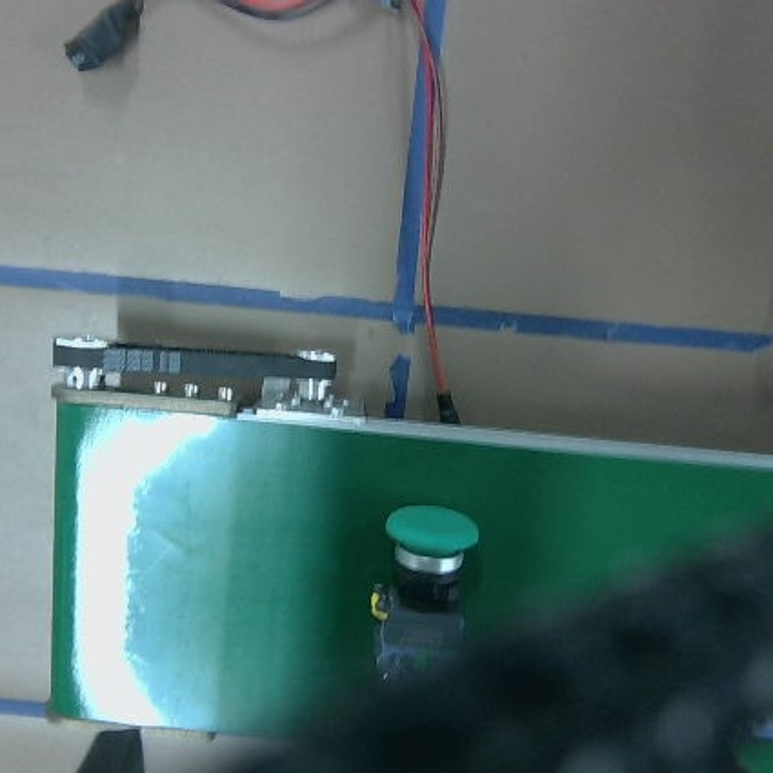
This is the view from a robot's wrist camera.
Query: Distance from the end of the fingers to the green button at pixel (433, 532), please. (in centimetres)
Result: 19.8 centimetres.
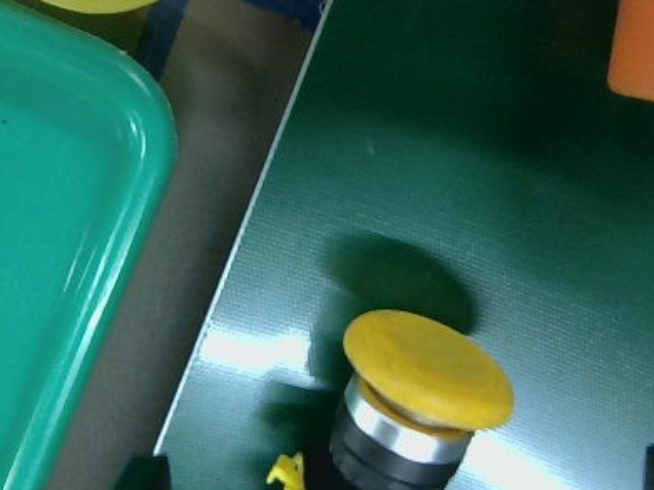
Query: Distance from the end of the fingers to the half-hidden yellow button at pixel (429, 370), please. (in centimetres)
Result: 2.1 centimetres.
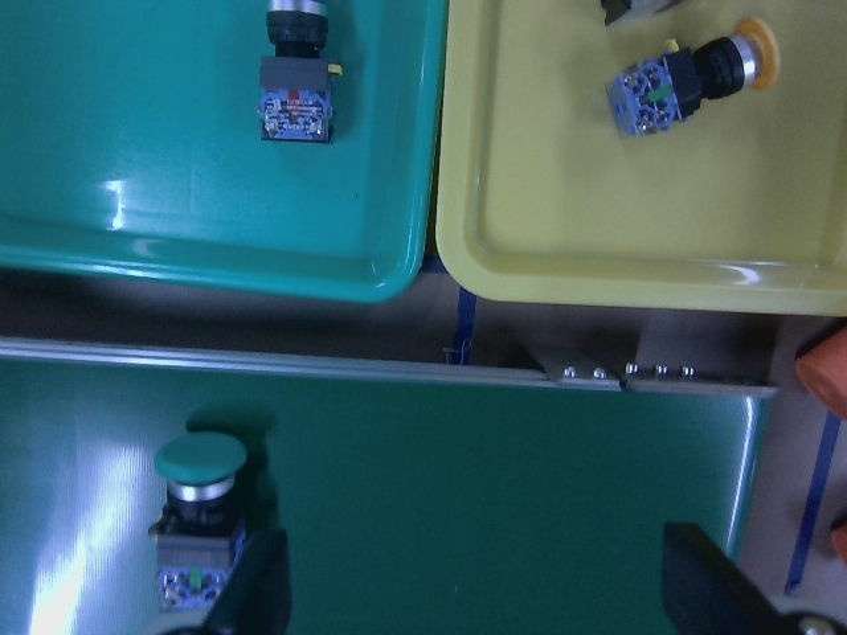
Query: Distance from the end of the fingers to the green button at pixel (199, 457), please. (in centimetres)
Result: 16.2 centimetres.
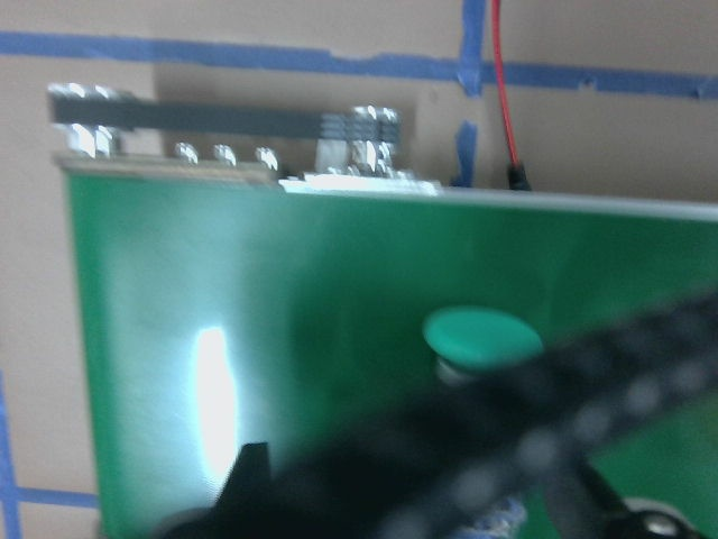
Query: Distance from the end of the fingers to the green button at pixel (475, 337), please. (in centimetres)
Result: 4.8 centimetres.
